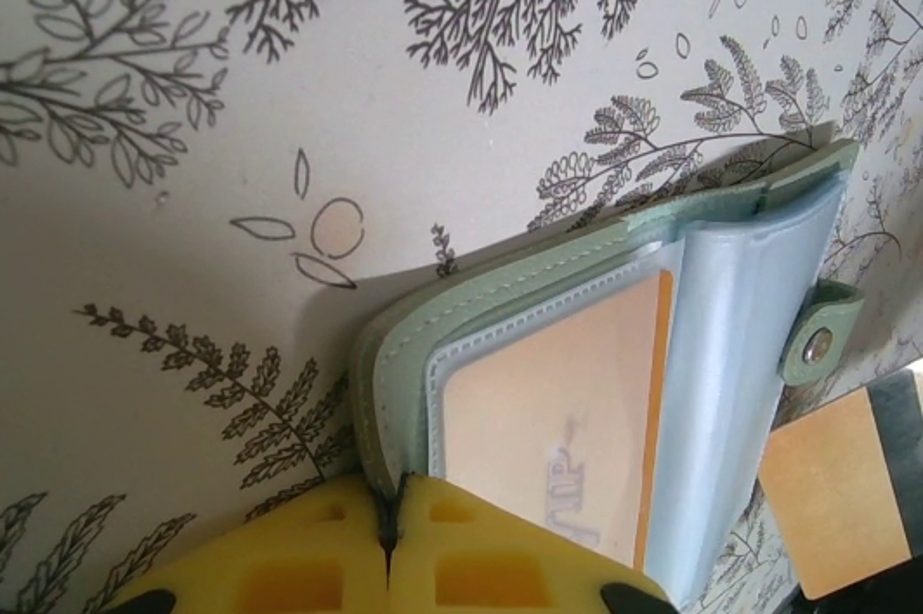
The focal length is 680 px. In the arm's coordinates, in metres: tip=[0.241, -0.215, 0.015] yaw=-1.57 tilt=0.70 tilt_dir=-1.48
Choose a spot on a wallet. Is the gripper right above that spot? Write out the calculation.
Wallet: at (589, 377)
Where the gripper would land: (371, 499)
Offset right in the image: about 0.041 m
Offset up in the image: about 0.007 m
Image right, in the arm's axes = (cos(yaw), sin(yaw)) = (cos(-1.57), sin(-1.57)) = (0.001, -1.000)
Image up, in the arm's axes = (-sin(yaw), cos(yaw)) = (1.000, 0.001)
Move = offset right * image right + offset up * image up = 0.041 * (0.001, -1.000) + 0.007 * (1.000, 0.001) = (0.007, -0.041) m
Goal = tip + move = (0.241, -0.215) + (0.007, -0.041) = (0.248, -0.256) m
Length of the move = sqrt(0.007^2 + (-0.041)^2) = 0.042 m
Lined up (within 0.02 m)? 0.042 >= 0.02, so no
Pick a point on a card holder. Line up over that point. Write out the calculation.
Card holder: at (752, 238)
Where the gripper would land: (371, 499)
Offset right in the image: about 0.081 m
Offset up in the image: about 0.023 m
Image right, in the arm's axes = (cos(yaw), sin(yaw)) = (cos(-1.57), sin(-1.57)) = (0.001, -1.000)
Image up, in the arm's axes = (-sin(yaw), cos(yaw)) = (1.000, 0.001)
Move = offset right * image right + offset up * image up = 0.081 * (0.001, -1.000) + 0.023 * (1.000, 0.001) = (0.023, -0.081) m
Goal = tip + move = (0.241, -0.215) + (0.023, -0.081) = (0.264, -0.296) m
Length of the move = sqrt(0.023^2 + (-0.081)^2) = 0.084 m
Lined up to begin with (within 0.02 m)? 0.084 >= 0.02, so no
